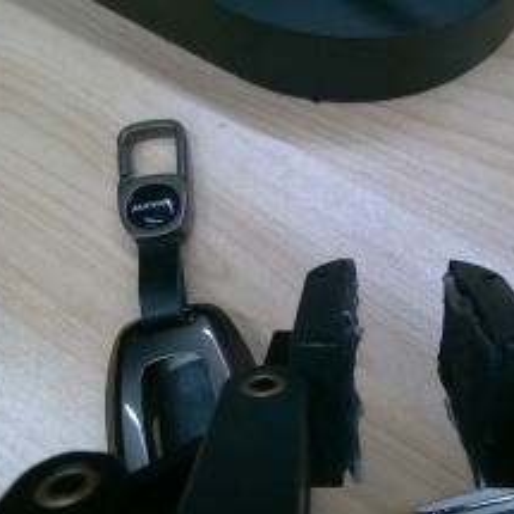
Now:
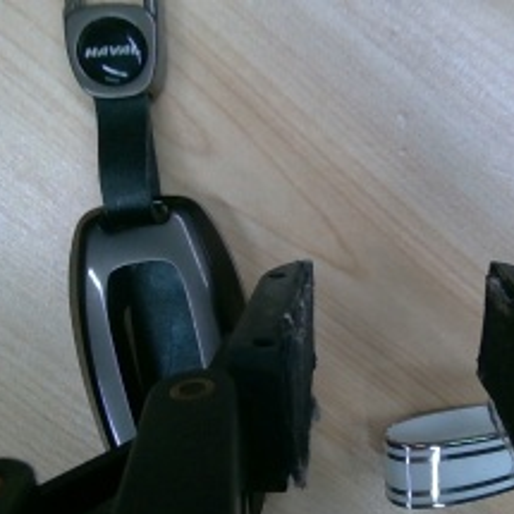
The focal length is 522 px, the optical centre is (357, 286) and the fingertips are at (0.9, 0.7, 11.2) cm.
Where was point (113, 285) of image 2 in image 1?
[146, 384]
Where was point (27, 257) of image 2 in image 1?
[69, 380]
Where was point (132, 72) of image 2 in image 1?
[167, 218]
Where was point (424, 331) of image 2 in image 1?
[436, 412]
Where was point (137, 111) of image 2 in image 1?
[170, 244]
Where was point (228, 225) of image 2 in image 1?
[246, 332]
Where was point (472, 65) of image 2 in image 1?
[434, 188]
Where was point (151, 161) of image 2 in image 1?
[181, 281]
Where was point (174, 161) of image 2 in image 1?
[199, 286]
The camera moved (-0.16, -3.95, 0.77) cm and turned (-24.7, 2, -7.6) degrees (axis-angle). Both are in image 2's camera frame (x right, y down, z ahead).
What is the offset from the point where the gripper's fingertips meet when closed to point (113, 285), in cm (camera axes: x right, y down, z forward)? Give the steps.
Same point in image 1: (146, 384)
Lens distortion: small
Corrected for the turn = (146, 384) rotated by (24.7, -2, 7.6) degrees = (123, 124)
Shift in y = 124 - 285 = -161 px
Pixels from centre = 124 - 286 = -162 px
Depth = (focal length × move down - pixels from centre × move ahead) / shift = (522 × (-3.95) - (-162) × 0.77) / (-161) = (-2061.9 - (-124.74)) / (-161) = -1937.16 / (-161) = 12.0 cm
Right of the camera = (x - centre x) × depth / focal length = (113 - 357) × 12.0 / 522 = -5.6 cm
Down from the camera = (y - centre y) × depth / focal length = (285 - 286) × 12.0 / 522 = 0.0 cm
From the fingertips = (right, down, depth) - fingertips = (-5.6, 0.0, 12.0) - (0.9, 0.7, 11.2) = (-6.5, -0.7, 0.8) cm
Between the fingers? no
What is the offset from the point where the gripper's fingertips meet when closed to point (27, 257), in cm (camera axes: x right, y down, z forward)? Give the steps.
Same point in image 1: (69, 380)
Lens distortion: small
Corrected for the turn = (69, 380) rotated by (24.7, -2, 7.6) degrees = (40, 108)
Shift in y = 108 - 257 = -149 px
Pixels from centre = 108 - 286 = -178 px
Depth = (focal length × move down - pixels from centre × move ahead) / shift = (522 × (-3.95) - (-178) × 0.77) / (-149) = (-2061.9 - (-137.06)) / (-149) = -1924.84 / (-149) = 12.9 cm
Right of the camera = (x - centre x) × depth / focal length = (27 - 357) × 12.9 / 522 = -8.2 cm
Down from the camera = (y - centre y) × depth / focal length = (257 - 286) × 12.9 / 522 = -0.7 cm
From the fingertips = (right, down, depth) - fingertips = (-8.2, -0.7, 12.9) - (0.9, 0.7, 11.2) = (-9.1, -1.4, 1.7) cm
Between the fingers? no
